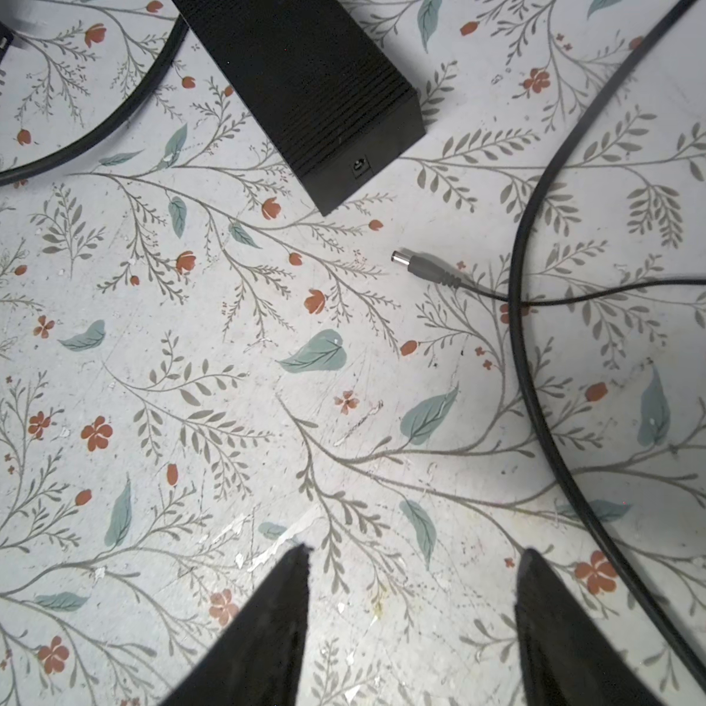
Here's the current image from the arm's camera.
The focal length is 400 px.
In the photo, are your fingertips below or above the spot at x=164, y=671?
The fingertips appear above the spot at x=164, y=671 in the photo.
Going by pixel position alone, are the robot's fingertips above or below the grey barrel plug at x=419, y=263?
The robot's fingertips appear below the grey barrel plug at x=419, y=263 in the picture.
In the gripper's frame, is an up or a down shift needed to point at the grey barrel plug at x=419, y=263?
Go up.
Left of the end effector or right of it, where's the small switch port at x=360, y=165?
Going by the photo, left.
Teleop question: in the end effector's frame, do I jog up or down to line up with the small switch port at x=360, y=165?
It's up.
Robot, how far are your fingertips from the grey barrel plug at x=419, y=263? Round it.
12 cm.
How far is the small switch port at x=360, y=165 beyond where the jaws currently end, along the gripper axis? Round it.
The small switch port at x=360, y=165: 15 cm.
